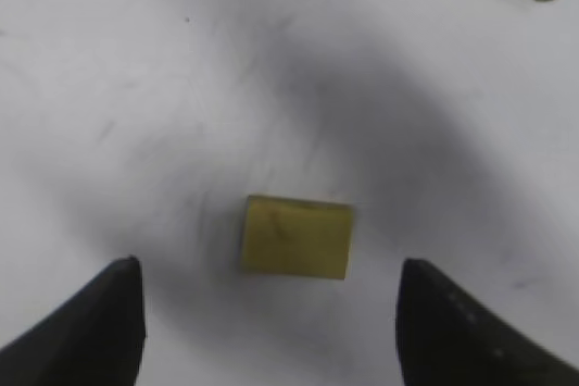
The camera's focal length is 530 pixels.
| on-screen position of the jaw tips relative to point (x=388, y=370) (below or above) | above |
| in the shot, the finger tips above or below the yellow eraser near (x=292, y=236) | below |
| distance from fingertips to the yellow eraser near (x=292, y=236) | 4 cm |
